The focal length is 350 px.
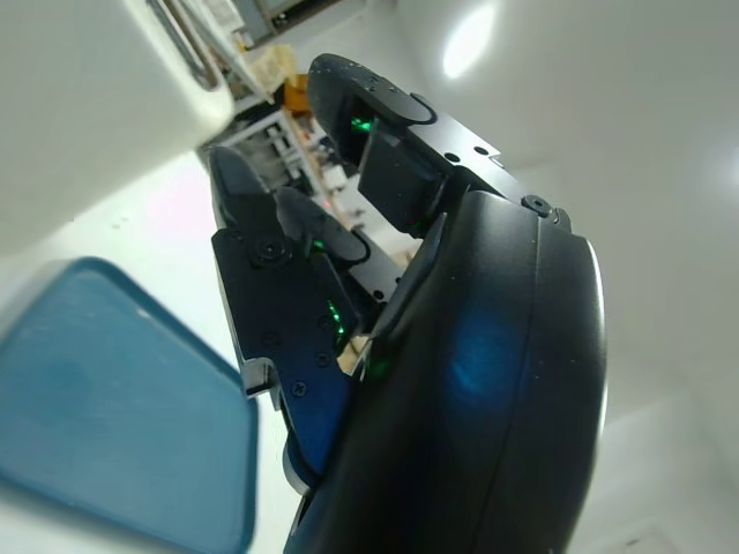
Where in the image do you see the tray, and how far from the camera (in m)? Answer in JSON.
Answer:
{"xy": [104, 416], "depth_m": 0.232}

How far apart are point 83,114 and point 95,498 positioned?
0.703 ft

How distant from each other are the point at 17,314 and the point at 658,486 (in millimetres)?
4720

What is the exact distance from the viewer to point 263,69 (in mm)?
1953

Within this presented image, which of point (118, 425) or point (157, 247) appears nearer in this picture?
point (118, 425)

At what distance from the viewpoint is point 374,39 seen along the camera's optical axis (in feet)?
18.21

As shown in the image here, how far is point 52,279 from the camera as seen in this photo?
9.53 inches

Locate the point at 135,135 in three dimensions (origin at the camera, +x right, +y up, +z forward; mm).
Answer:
(-110, 68, 172)

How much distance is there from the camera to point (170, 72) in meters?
0.16

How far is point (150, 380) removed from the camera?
28.2 cm

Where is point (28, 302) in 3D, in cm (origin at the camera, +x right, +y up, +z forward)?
(-21.2, -2.1, 22.0)

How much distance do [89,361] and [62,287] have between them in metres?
0.06

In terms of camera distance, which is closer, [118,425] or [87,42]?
[87,42]

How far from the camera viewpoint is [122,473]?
0.737 ft

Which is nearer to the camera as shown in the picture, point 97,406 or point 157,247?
point 97,406

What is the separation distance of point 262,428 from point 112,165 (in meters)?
0.33

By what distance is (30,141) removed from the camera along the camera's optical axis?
0.16m

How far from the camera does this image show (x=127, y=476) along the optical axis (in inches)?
8.95
